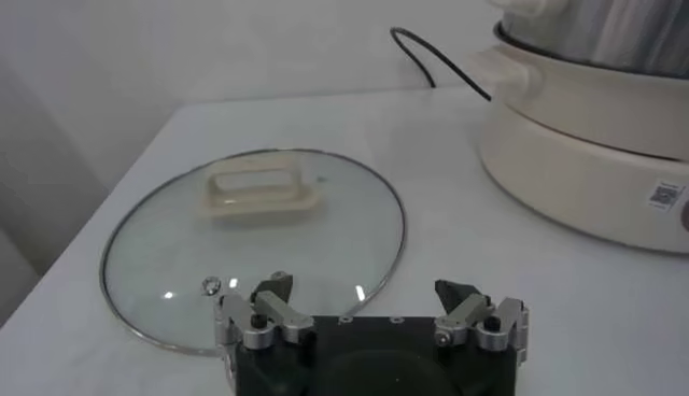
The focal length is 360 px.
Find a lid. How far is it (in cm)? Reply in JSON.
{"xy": [295, 212], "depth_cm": 35.6}
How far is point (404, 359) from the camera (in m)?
0.128
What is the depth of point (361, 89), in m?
0.624
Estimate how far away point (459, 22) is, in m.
0.579
